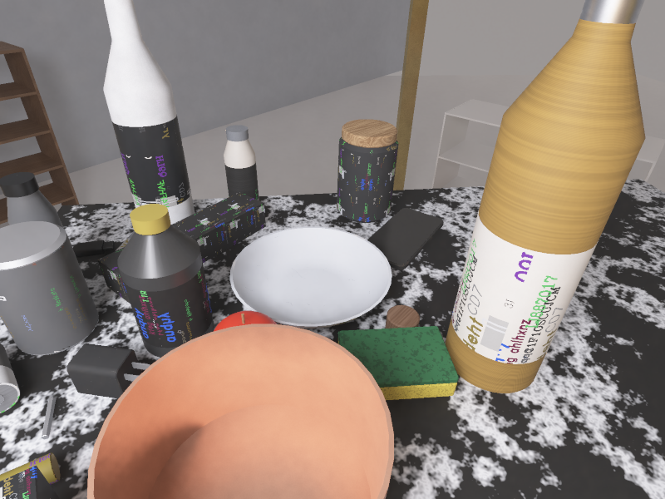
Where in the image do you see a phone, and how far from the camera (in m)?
(405, 236), 0.582 m

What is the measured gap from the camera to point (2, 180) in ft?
1.343

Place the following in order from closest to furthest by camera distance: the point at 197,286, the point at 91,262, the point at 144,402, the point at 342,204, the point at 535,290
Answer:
the point at 144,402
the point at 535,290
the point at 197,286
the point at 91,262
the point at 342,204

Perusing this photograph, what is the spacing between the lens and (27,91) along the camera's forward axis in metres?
1.685

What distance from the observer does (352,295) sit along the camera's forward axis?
0.485 m

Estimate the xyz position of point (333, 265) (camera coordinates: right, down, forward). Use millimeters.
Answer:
(2, 20, 528)

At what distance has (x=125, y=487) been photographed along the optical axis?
0.876 ft

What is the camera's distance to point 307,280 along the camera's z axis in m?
0.505

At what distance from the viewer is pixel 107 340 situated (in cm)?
42.6

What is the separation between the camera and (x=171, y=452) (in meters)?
0.326

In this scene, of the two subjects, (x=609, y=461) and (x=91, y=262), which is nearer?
(x=609, y=461)

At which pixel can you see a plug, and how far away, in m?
[104, 370], 0.351 m

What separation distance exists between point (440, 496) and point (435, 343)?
0.129 meters

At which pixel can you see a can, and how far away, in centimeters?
[43, 289], 37.0 centimeters

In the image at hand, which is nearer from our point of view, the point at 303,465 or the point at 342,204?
the point at 303,465

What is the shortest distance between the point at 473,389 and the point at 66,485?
33.5cm

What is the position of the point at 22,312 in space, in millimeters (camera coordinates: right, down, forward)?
(-271, 55, 372)

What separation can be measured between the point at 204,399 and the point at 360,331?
15.3 centimetres

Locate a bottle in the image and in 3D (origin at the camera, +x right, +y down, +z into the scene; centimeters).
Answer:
[548,200], at (14.1, -3.2, 27.8)

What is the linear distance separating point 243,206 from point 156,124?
0.145 m

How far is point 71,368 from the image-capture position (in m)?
0.353
